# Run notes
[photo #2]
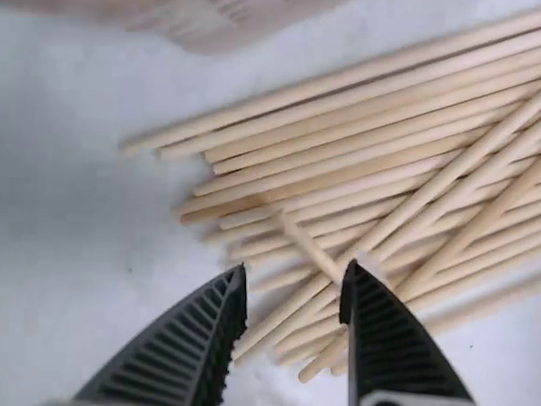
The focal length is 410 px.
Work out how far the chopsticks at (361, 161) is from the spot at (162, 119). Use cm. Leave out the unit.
8.3

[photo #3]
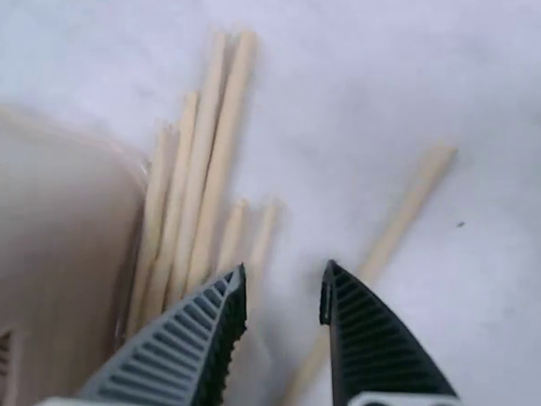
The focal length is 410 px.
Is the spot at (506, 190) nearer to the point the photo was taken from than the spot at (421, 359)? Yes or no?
no

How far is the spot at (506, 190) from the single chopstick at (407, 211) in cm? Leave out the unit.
2.8

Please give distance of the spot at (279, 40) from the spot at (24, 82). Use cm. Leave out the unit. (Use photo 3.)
8.6

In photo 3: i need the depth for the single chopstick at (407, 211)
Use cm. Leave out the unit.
12.6

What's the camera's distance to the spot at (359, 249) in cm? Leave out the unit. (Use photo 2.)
17.4

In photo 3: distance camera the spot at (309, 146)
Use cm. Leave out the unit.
12.7

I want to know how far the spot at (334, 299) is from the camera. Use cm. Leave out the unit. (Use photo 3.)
11.1

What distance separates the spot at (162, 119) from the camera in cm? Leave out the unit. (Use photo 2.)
17.0

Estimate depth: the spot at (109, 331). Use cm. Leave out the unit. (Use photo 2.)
19.8

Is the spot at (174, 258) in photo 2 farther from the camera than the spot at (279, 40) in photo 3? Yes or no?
yes

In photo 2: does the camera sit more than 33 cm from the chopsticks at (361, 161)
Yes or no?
no

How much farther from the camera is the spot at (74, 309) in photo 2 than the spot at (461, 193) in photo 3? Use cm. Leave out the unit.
7.2

